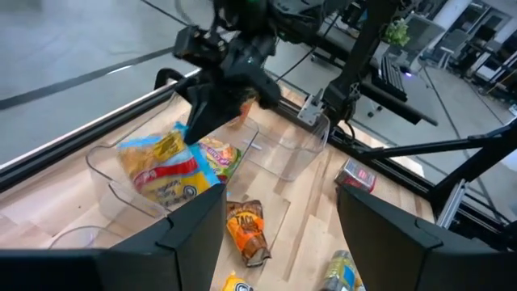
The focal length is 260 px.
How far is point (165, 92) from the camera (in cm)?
61.3
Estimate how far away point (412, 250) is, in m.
0.06
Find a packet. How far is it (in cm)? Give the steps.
Position in the image: (245, 221)
Edge pixels: (231, 235), (262, 230)
Size in pixels = √((262 - 231)² + (235 - 230)²) = 31 px
Real size ≈ 5.1 cm
Distance from the camera = focal length × real size / size in pixels = 260 × 5.1 / 31 = 42.8 cm
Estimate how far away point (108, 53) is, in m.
2.15
